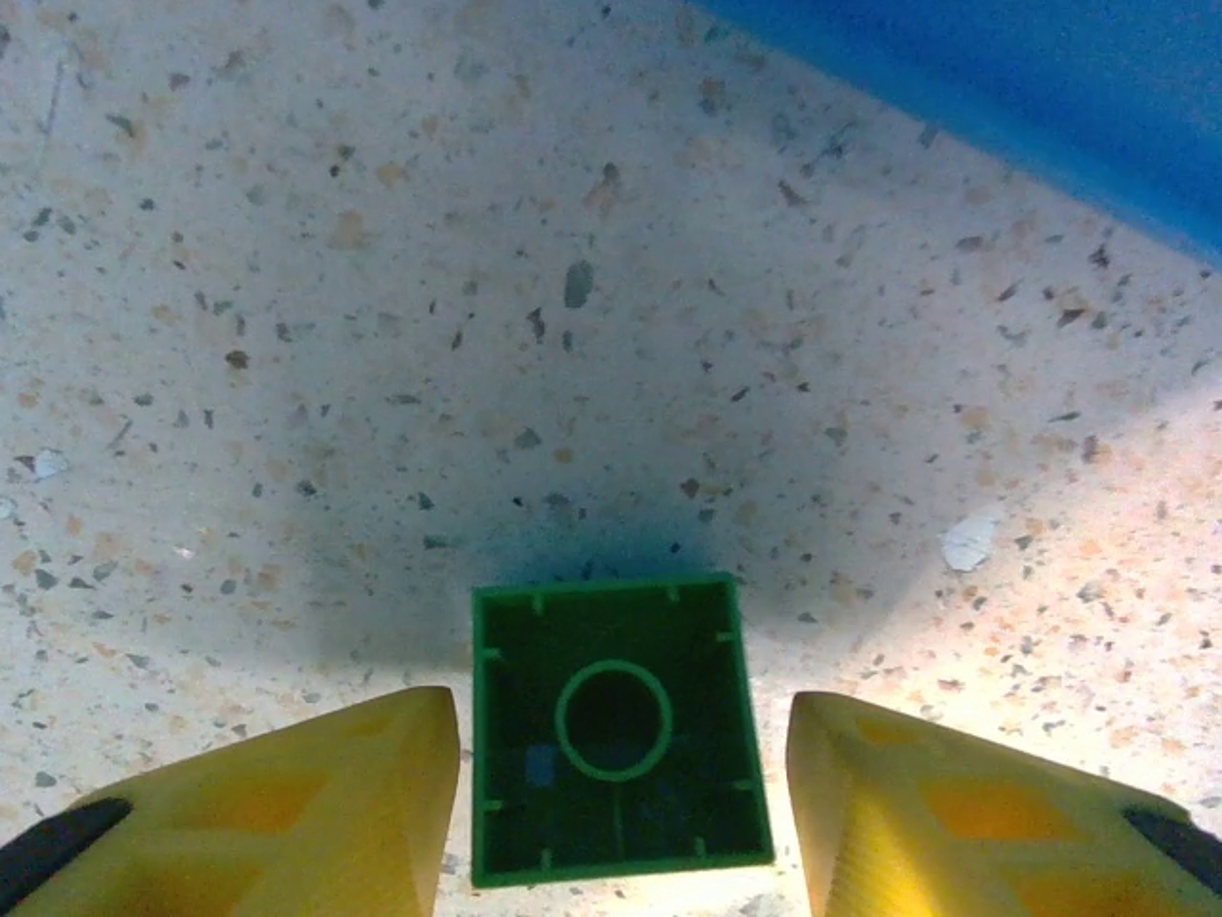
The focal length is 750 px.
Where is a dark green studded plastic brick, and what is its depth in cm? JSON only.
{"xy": [617, 759], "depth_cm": 9.1}
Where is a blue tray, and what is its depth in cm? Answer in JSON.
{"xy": [1096, 94], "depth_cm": 6.8}
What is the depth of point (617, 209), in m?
0.085
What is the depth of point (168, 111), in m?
0.078
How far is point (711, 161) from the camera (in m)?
0.084
